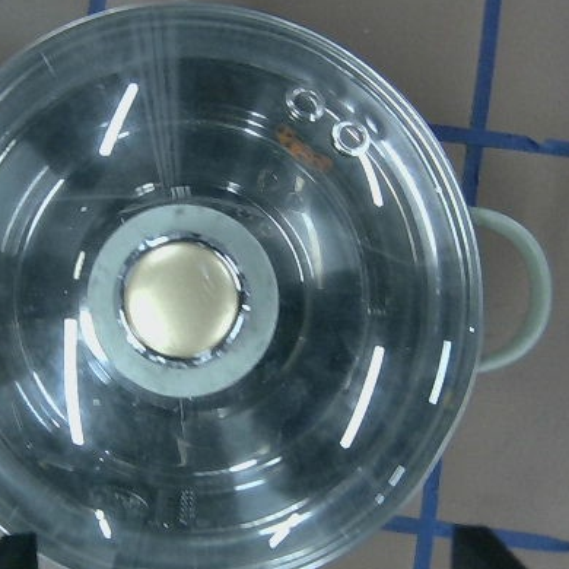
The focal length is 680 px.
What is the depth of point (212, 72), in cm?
29.9
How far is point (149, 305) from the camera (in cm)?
22.5
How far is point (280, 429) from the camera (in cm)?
33.3
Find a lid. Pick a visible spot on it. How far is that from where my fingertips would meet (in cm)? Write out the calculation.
Where the fingertips would meet: at (239, 543), depth ≈ 16.0 cm
Lid: at (188, 302), depth ≈ 22.3 cm
Forward = object depth - fingertip depth = 22.3 - 16.0 = 6.3 cm
Right of the fingertips ≈ -1.2 cm
Down from the fingertips ≈ -5.6 cm
Distance = sqrt(forward^2 + right^2 + down^2) = sqrt(6.3^2 + (-1.2)^2 + (-5.6)^2) = 8.5 cm
